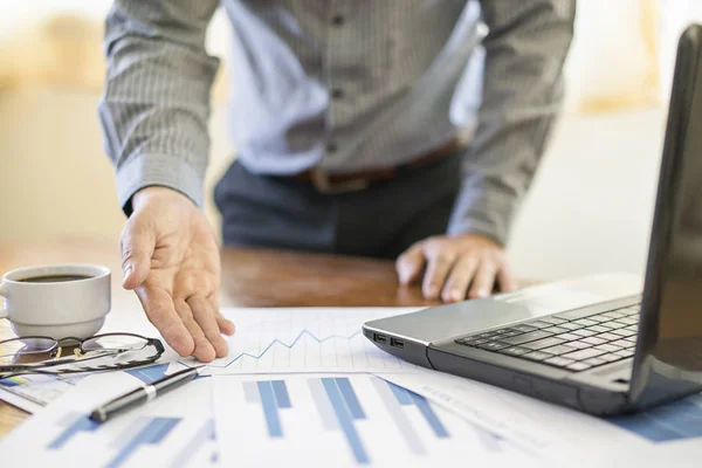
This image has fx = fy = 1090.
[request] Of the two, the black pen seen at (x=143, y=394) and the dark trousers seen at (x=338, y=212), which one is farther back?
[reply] dark trousers
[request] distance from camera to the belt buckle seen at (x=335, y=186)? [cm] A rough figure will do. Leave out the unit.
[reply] 163
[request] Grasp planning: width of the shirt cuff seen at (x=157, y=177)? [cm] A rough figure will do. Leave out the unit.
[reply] 9
